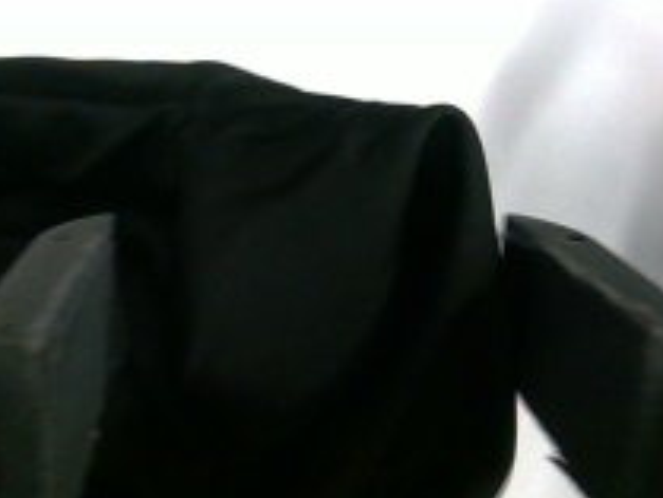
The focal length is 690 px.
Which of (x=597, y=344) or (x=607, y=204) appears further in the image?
(x=607, y=204)

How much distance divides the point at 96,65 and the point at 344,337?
0.114 metres

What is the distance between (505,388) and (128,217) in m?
0.120

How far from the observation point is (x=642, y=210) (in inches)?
11.59

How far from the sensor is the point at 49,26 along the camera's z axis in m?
0.226

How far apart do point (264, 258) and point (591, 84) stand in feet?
0.656

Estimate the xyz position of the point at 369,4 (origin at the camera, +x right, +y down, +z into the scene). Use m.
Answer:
(0.015, -0.099, 0.280)

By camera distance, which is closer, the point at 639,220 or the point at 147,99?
the point at 147,99

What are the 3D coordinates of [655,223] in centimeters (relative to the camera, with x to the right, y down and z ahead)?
(12.9, -1.1, 29.4)

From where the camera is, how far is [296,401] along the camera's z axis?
16.2 centimetres

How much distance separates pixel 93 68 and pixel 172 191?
0.156 ft

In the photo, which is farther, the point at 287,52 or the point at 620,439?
the point at 287,52

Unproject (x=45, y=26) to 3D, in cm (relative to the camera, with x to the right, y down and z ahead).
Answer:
(-9.9, -7.7, 22.6)

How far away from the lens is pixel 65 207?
0.637 feet

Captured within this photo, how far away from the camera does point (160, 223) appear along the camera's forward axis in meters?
0.191

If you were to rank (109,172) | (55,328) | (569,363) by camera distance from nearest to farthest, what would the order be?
1. (55,328)
2. (569,363)
3. (109,172)

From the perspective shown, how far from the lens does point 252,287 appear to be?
0.171 meters

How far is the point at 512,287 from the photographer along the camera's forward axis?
11.2cm

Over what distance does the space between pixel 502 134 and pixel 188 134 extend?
0.464 ft

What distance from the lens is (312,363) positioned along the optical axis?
6.36 inches

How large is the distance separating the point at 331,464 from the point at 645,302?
9.8cm

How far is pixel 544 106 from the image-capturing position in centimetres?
29.4

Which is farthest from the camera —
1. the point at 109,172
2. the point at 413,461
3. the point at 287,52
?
the point at 287,52
